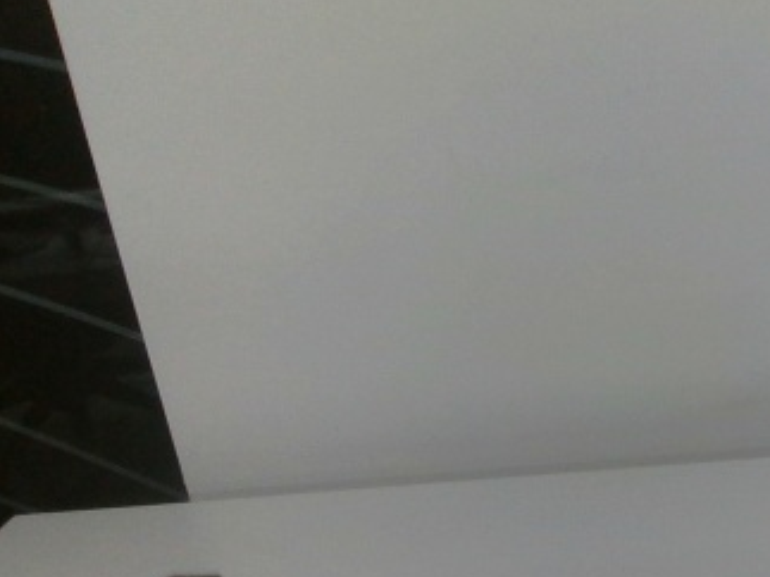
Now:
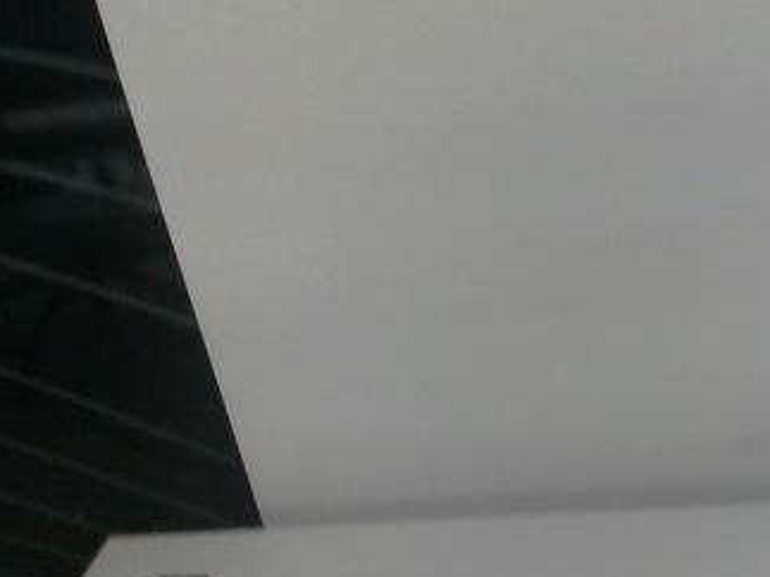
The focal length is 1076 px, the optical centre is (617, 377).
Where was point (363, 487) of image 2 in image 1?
[305, 462]
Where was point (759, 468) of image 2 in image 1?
[748, 433]
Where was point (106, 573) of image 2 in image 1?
[4, 551]
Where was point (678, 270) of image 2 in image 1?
[652, 194]
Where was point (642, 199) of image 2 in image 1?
[611, 109]
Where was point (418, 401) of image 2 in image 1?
[366, 355]
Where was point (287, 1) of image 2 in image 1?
out of view
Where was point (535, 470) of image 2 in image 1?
[498, 439]
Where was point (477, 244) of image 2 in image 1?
[431, 165]
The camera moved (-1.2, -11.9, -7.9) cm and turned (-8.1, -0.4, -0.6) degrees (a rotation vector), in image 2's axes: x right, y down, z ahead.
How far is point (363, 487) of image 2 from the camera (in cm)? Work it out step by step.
In image 1: (305, 462)
Lens distortion: small
With the camera's turn undone = (305, 462) rotated by (8.1, 0.4, 0.6) degrees = (313, 306)
Disparity in y = 306 - 487 = -181 px
Pixels from centre = 306 - 377 = -71 px
Depth = (focal length * move down - pixels from centre * move ahead) / disparity = (1076 * (-11.9) - (-71) * (-7.9)) / (-181) = (-12804.4 - 560.9) / (-181) = -13365.3 / (-181) = 73.8 cm
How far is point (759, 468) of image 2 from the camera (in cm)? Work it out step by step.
In image 1: (748, 433)
Lens distortion: small
With the camera's turn undone = (748, 433) rotated by (8.1, 0.4, 0.6) degrees = (756, 282)
Disparity in y = 282 - 468 = -186 px
Pixels from centre = 282 - 377 = -95 px
Depth = (focal length * move down - pixels from centre * move ahead) / disparity = (1076 * (-11.9) - (-95) * (-7.9)) / (-186) = (-12804.4 - 750.5) / (-186) = -13554.9 / (-186) = 72.9 cm
